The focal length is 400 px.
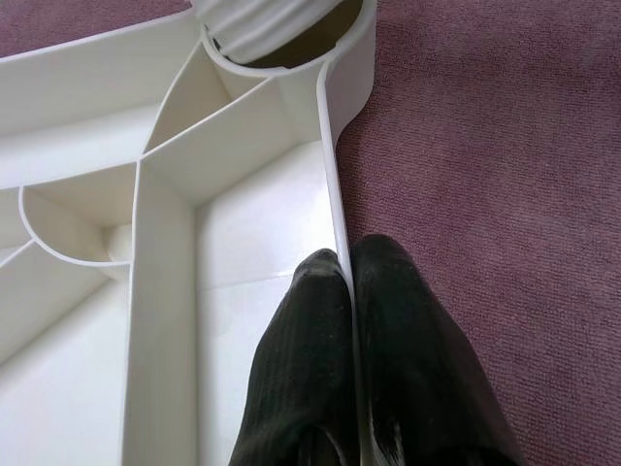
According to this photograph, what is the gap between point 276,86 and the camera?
124mm

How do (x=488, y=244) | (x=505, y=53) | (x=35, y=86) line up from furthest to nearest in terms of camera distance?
(x=35, y=86)
(x=505, y=53)
(x=488, y=244)

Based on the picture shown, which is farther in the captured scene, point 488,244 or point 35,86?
point 35,86

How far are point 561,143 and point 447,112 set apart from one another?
3.6cm

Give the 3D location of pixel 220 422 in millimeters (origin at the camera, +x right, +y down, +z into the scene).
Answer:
(-30, 59, 121)

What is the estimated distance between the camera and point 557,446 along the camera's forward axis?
3.66 inches

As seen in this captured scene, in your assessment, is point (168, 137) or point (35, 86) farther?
point (35, 86)

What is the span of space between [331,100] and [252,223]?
0.052 m

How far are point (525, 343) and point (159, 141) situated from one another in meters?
0.134

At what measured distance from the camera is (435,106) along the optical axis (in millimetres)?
135

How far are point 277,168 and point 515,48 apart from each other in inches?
3.75

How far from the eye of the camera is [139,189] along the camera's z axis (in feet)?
0.417

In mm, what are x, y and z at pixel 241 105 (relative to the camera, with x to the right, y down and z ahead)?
(-25, -41, 128)

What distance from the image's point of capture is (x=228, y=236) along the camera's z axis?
146mm

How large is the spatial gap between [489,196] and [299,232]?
6.3cm

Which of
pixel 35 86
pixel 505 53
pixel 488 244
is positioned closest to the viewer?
pixel 488 244

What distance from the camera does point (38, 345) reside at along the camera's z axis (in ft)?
0.489

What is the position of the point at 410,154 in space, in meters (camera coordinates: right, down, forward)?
(0.031, -0.025, 0.130)

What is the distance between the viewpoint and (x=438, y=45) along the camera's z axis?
0.144m

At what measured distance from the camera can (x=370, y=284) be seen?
7.4cm

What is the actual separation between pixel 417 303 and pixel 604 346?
0.219 ft

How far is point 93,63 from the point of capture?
161 millimetres
